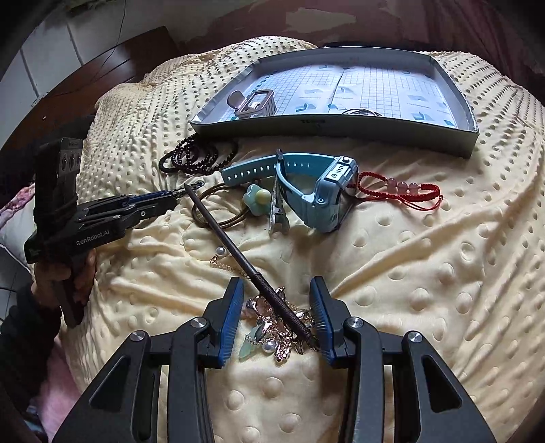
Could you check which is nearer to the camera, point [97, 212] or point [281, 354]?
Out of point [97, 212] and point [281, 354], closest to the camera is point [281, 354].
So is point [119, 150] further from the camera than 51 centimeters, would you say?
no
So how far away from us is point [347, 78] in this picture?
Point [347, 78] appears at a camera distance of 24.3 centimeters.
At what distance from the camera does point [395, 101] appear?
The depth of point [395, 101] is 19.1 centimeters.
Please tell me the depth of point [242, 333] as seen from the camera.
The z-distance from the camera to point [242, 333] is 10.3 centimeters.
